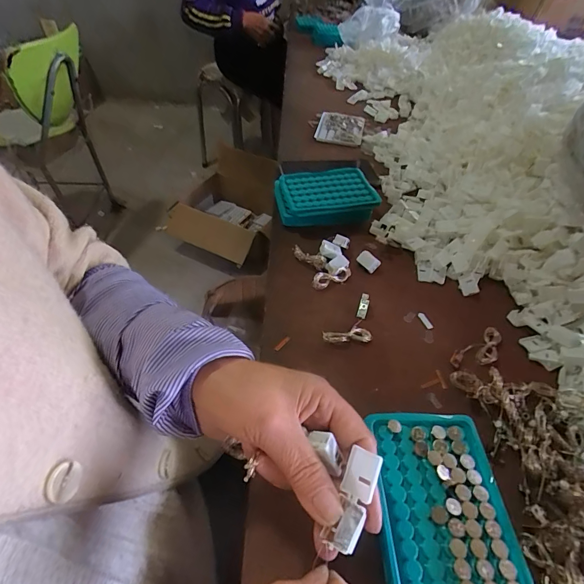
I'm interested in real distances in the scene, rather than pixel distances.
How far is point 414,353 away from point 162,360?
0.273 meters

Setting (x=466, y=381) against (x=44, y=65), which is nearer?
(x=466, y=381)

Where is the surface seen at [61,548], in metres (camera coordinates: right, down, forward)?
(-0.136, 0.151, 0.213)

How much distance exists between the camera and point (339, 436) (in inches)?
9.26

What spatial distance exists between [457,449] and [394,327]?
0.155 m

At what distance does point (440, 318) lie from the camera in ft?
1.433

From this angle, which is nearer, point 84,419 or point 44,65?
point 84,419

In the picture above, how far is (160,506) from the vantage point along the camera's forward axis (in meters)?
0.305

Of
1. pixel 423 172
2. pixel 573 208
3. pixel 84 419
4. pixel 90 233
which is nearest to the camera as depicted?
pixel 84 419

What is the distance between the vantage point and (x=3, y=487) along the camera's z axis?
7.12 inches

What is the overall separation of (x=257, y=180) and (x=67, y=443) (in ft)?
5.042

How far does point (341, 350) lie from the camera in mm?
395

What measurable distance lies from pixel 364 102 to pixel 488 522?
90.8 cm

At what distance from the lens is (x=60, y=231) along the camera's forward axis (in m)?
0.320

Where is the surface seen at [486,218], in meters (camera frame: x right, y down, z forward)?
(0.276, -0.104, 0.510)

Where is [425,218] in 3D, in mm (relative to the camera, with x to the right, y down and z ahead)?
(204, -113, 551)

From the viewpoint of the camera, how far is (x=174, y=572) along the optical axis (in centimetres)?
30.0

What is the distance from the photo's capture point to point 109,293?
0.310 metres

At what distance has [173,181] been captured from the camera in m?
1.840

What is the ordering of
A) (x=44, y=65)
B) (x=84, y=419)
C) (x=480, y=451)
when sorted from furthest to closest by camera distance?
(x=44, y=65), (x=480, y=451), (x=84, y=419)

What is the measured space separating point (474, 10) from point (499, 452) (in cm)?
203.6

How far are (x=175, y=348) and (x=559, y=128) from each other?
0.653 m

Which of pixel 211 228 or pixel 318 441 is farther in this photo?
pixel 211 228
